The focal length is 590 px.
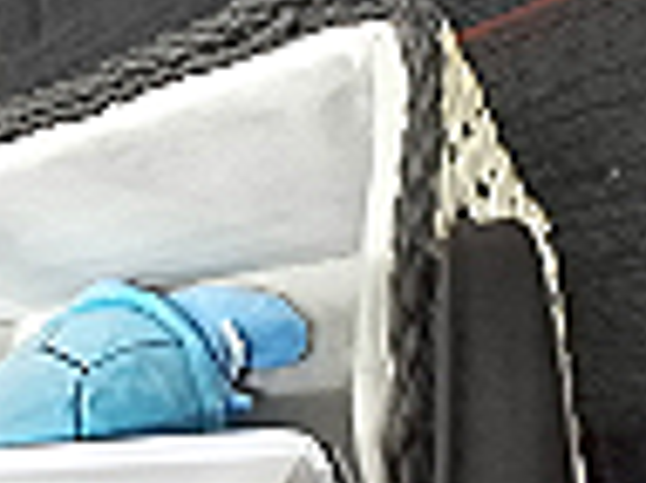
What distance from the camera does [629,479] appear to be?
291mm

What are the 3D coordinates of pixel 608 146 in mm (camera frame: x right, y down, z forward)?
(154, -51, 325)

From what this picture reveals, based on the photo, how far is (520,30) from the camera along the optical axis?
0.361 meters

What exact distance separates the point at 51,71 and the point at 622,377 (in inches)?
23.51

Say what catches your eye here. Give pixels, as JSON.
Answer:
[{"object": "blue plush", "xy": [132, 363]}, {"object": "dark handle strap", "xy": [506, 397]}]

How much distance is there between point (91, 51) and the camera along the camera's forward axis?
1.932ft

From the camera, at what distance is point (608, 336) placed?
1.012 ft

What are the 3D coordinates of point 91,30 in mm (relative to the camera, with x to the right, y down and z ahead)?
(-236, -215, 597)

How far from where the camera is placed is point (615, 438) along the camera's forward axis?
0.298 metres

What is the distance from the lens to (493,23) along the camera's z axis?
0.371 metres

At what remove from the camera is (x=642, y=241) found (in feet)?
1.012

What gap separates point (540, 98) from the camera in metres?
0.347
